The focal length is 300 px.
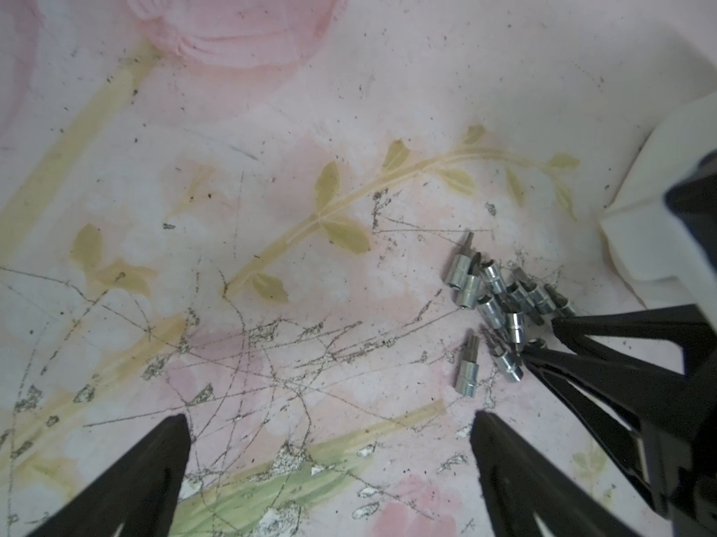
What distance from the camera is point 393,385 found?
0.570ft

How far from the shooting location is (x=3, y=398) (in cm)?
11.1

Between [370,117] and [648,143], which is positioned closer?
[370,117]

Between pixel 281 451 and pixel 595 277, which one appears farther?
pixel 595 277

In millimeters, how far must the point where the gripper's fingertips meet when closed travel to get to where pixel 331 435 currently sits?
74

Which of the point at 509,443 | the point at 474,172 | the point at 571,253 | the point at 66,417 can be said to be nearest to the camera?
the point at 509,443

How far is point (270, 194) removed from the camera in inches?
5.90

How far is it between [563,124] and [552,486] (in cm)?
22.6

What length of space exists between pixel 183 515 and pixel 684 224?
0.960ft

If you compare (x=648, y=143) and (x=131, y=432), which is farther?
(x=648, y=143)

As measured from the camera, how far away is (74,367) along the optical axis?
4.71 inches

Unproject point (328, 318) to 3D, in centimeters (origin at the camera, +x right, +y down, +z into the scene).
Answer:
(-1.7, 2.5, 16.0)

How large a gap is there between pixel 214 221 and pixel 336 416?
11.3 centimetres

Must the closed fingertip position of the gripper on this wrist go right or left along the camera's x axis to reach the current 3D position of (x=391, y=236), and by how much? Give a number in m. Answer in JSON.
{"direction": "right", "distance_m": 0.027}

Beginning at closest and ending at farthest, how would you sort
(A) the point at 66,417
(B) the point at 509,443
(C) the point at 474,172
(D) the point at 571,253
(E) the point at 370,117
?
(B) the point at 509,443, (A) the point at 66,417, (E) the point at 370,117, (C) the point at 474,172, (D) the point at 571,253

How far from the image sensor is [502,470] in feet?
0.284

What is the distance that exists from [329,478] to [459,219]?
0.508 ft

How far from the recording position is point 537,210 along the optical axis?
212 mm

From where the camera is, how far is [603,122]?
23.4cm

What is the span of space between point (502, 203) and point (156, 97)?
0.201 metres

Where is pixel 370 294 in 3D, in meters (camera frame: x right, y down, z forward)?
(0.006, 0.013, 0.169)

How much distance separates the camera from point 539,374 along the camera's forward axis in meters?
0.197

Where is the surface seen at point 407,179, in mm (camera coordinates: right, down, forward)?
(27, -49, 178)

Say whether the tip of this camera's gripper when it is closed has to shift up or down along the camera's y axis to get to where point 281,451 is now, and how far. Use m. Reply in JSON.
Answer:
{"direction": "down", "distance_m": 0.038}

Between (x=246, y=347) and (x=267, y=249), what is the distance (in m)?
0.046

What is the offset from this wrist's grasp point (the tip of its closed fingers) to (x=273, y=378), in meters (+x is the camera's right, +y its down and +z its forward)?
(-0.034, 0.004, 0.054)

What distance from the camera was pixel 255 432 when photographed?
0.482ft
